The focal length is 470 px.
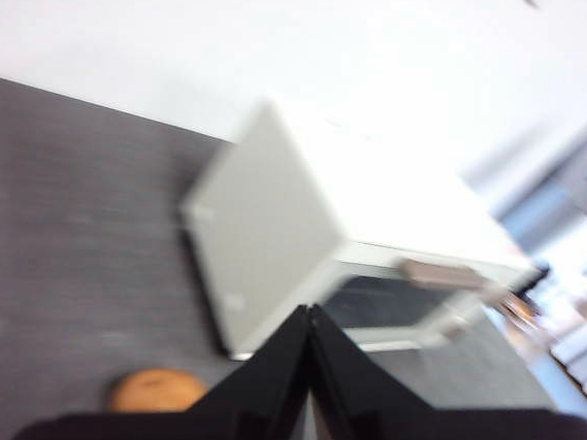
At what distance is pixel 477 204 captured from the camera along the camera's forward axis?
63.9cm

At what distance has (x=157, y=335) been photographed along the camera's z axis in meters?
0.443

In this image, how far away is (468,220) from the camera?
56.2cm

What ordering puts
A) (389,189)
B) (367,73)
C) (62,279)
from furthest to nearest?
(367,73)
(389,189)
(62,279)

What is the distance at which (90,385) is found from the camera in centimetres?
37.4

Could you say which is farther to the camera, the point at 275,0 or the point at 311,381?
the point at 275,0

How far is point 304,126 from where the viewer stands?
0.460m

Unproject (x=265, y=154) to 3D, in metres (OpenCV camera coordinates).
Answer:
(-0.025, -0.060, 0.430)

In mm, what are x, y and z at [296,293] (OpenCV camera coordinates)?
(3, 60, 382)

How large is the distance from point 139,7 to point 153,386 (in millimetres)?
443

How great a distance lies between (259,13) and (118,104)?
22.8 cm

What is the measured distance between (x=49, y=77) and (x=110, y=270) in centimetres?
27.9

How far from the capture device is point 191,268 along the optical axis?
533 mm

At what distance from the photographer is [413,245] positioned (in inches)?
16.09

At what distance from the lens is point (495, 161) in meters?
1.151

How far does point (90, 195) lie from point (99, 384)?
22.8cm

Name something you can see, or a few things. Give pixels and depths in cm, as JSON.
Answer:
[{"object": "oven", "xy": [279, 225], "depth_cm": 40.2}, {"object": "potato", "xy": [156, 391], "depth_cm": 34.5}]

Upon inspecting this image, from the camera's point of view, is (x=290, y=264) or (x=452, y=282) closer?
(x=290, y=264)
